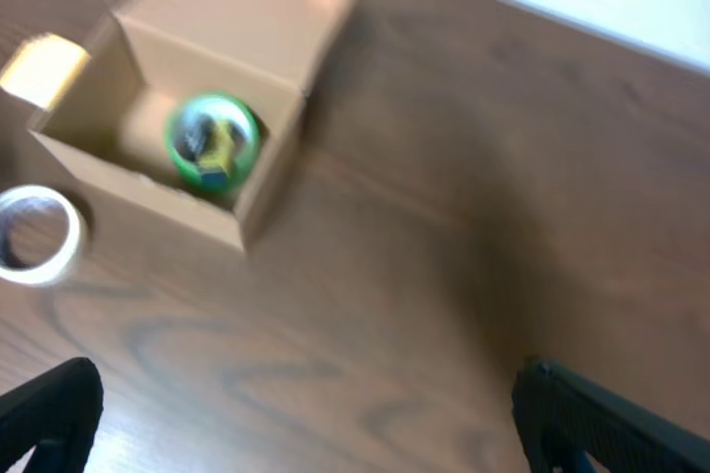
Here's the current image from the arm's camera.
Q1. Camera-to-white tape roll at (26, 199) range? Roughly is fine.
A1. 0.42 m

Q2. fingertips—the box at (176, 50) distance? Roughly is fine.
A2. 0.38 m

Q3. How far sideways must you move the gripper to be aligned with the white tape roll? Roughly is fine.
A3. left by 0.28 m

